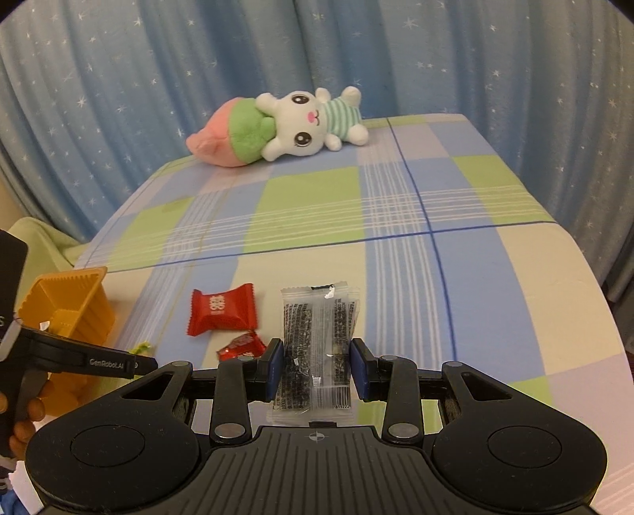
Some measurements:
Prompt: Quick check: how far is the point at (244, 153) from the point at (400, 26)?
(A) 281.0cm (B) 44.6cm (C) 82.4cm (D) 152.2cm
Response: B

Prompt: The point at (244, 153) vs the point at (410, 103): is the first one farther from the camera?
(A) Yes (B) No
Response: B

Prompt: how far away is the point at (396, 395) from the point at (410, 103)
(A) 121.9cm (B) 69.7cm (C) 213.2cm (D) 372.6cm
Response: B

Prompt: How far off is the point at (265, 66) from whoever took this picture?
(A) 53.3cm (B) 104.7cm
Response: A

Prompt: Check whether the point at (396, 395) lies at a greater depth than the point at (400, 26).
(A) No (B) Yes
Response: A

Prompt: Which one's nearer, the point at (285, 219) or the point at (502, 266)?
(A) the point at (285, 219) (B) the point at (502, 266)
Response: B

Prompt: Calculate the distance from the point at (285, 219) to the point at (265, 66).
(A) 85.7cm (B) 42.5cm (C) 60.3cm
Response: B

